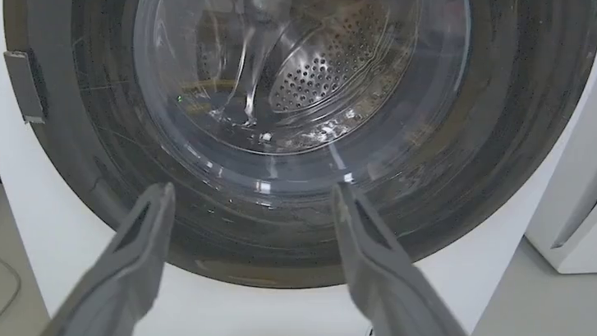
closer: point (568, 293) or the door seen at (520, 92) - The door seen at (520, 92).
closer: point (34, 284) or point (222, 84) - Point (222, 84).
closer: point (585, 313) or point (48, 56) - Point (48, 56).
point (222, 84) to the door seen at (520, 92) straight line - 27.9 cm.
point (462, 112) distance from viewpoint - 39.5 cm.
depth reading for point (204, 169) - 43.5 cm.
Euclidean point (585, 313)–point (204, 169) - 78.2 cm.
